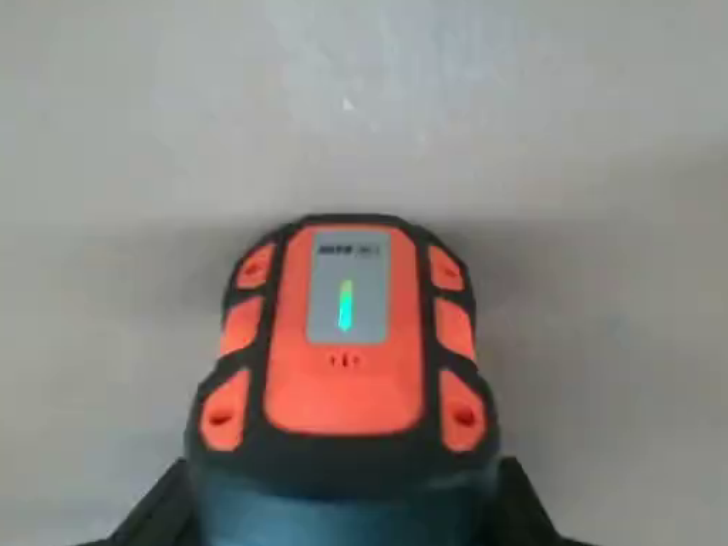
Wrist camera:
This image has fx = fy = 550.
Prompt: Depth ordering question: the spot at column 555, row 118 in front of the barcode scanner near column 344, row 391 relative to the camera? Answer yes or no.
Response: No.

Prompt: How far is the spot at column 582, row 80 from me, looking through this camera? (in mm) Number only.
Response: 176

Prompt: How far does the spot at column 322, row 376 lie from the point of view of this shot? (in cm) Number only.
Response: 11.5

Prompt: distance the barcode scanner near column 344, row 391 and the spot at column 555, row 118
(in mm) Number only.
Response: 120

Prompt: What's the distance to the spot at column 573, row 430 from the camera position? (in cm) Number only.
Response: 19.8

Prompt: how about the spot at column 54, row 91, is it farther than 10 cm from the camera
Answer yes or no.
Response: Yes.

